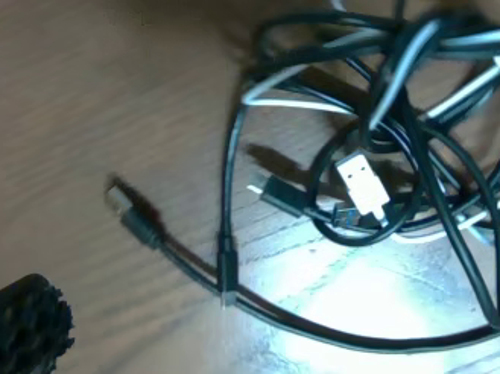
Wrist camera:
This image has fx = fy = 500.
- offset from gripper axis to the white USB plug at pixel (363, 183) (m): right 0.026, down 0.037
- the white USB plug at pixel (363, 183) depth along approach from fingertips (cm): 10.1
